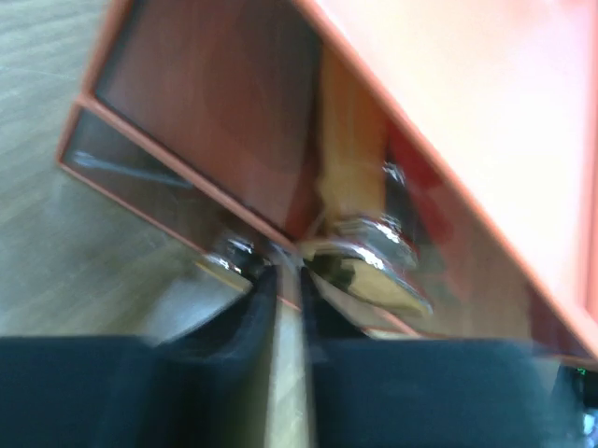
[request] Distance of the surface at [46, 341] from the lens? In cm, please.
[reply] 3.4 centimetres
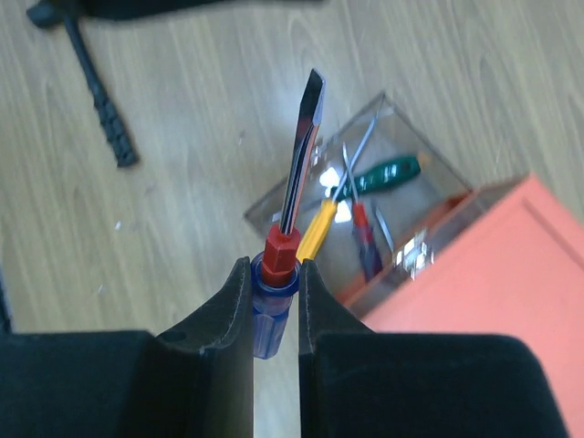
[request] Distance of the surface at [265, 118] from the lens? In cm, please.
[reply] 37.6 centimetres
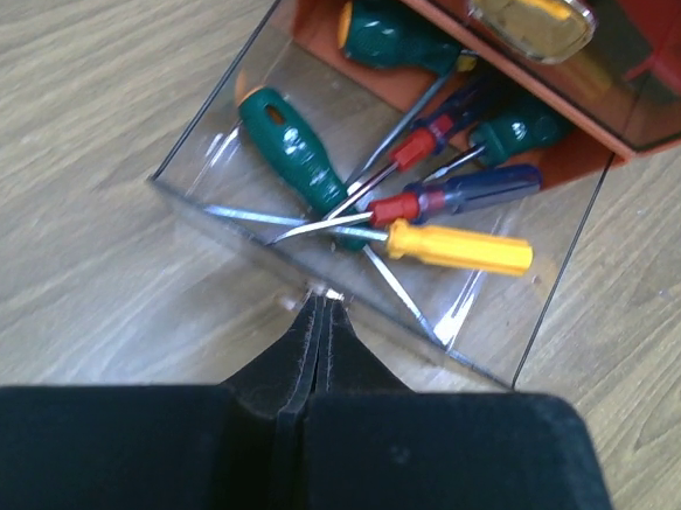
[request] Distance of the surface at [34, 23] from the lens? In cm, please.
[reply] 21.5 centimetres
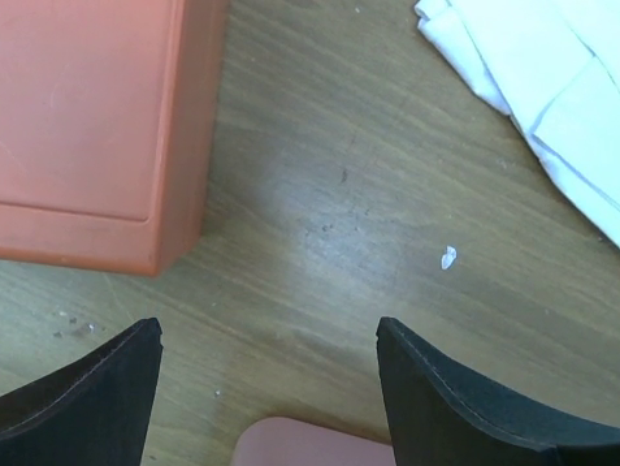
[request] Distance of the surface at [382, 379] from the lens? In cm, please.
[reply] 14.2 centimetres
